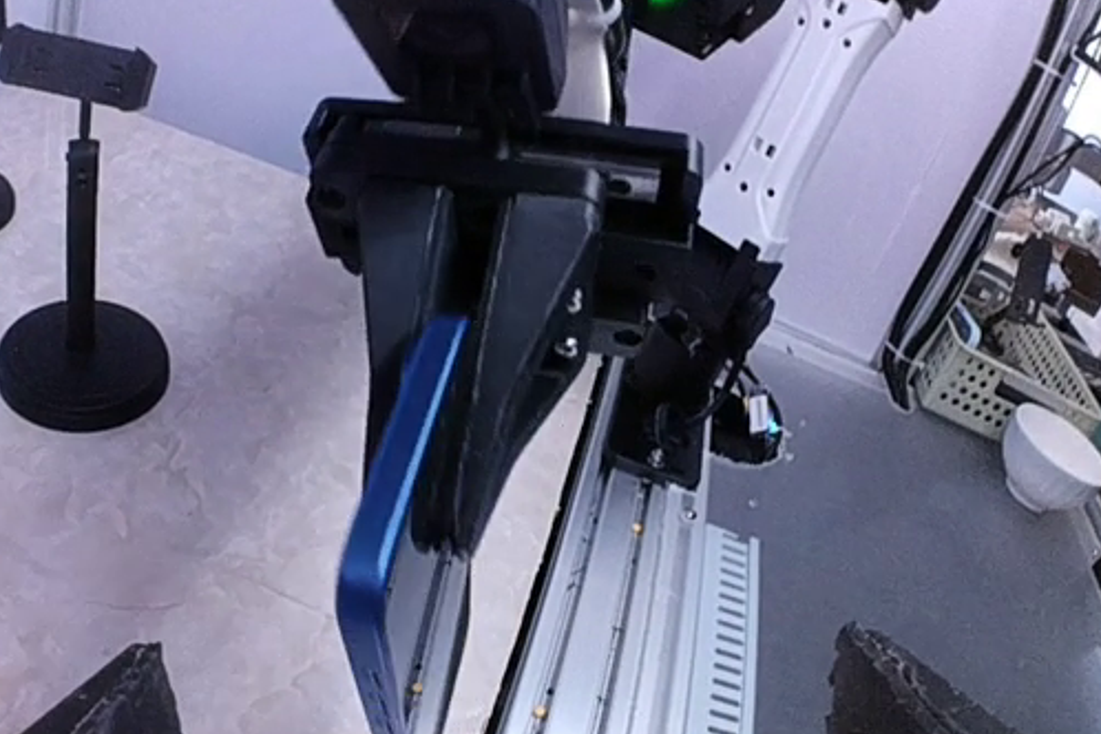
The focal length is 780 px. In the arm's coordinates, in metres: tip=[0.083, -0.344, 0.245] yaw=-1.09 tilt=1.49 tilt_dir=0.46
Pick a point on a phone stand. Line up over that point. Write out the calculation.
Phone stand: pixel (82, 363)
Spot straight below the gripper: below the picture
Gap right in the picture ≈ -0.194 m
Gap up in the picture ≈ 0.293 m
Picture right, in the arm's axes = (cos(yaw), sin(yaw)) = (cos(-1.09), sin(-1.09)) = (0.462, -0.887)
Picture up, in the arm's axes = (-sin(yaw), cos(yaw)) = (0.887, 0.462)
Move = gap right × picture right + gap up × picture up = -0.194 × (0.462, -0.887) + 0.293 × (0.887, 0.462) = (0.170, 0.307) m
Goal = tip + move = (0.083, -0.344) + (0.170, 0.307) = (0.253, -0.037) m
Length of the move = √(0.170² + 0.307²) = 0.351 m
Lined up already (within 0.02 m)? 0.351 ≥ 0.02, so no
